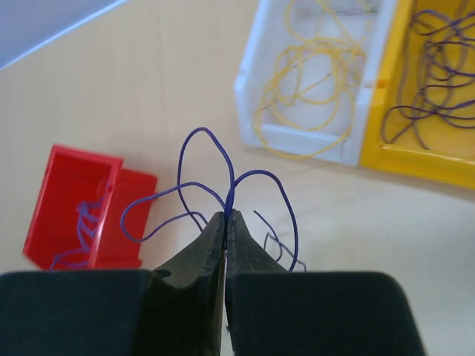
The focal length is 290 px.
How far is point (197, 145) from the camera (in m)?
0.37
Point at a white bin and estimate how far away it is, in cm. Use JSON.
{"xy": [367, 18], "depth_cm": 30.8}
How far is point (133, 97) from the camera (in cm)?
42.7
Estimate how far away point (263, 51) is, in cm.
28.6
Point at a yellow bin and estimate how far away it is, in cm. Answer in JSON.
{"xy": [446, 161], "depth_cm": 22.7}
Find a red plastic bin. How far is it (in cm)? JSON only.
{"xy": [78, 176], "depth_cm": 38.8}
